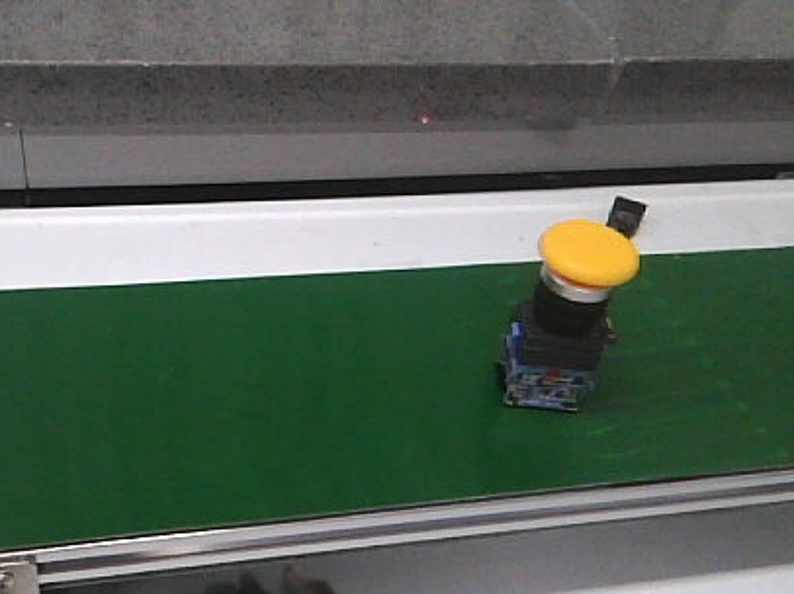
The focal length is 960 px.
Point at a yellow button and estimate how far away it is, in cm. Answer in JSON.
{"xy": [587, 253], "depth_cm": 36.9}
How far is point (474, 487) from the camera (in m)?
0.376
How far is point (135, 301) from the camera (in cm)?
44.0
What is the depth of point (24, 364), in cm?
40.5
